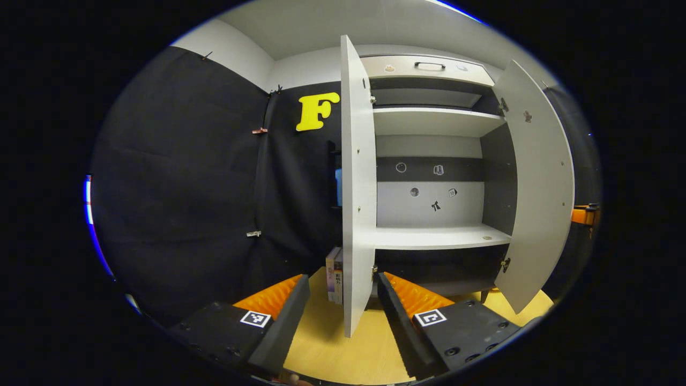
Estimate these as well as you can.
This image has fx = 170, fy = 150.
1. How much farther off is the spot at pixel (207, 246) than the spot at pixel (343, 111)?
39.5 cm
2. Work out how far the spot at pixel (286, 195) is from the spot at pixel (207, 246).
58.1 cm
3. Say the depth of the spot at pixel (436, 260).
65.9 cm
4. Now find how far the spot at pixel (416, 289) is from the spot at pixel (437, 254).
70.9 cm
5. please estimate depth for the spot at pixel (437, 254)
65.7 cm
